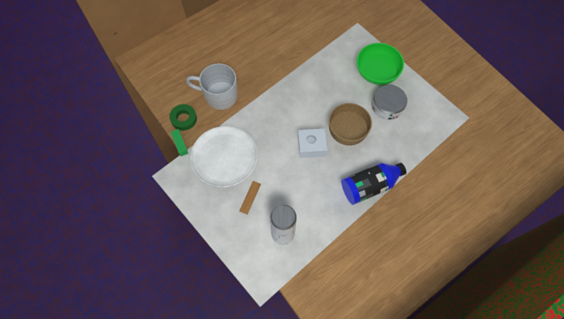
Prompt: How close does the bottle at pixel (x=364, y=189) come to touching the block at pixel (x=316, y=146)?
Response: 8 centimeters

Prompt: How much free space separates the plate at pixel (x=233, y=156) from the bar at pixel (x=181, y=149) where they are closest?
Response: 1 centimeter

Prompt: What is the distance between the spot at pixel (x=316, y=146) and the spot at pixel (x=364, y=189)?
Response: 15 centimeters

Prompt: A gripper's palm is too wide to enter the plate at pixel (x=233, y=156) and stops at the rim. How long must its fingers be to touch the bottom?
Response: 1 centimeter

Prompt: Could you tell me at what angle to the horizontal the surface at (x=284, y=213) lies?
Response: 0°

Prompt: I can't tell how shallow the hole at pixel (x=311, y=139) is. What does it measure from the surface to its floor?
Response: 1 centimeter

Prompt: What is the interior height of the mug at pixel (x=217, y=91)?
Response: 7 centimeters

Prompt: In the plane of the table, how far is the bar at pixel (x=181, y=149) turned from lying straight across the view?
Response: 66°

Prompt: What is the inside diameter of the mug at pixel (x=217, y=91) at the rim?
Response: 8 centimeters

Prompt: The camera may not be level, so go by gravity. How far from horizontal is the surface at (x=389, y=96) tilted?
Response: 0°

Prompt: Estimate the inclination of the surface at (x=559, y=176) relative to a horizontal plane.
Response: 0°

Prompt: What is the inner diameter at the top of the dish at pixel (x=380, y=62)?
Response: 11 centimeters

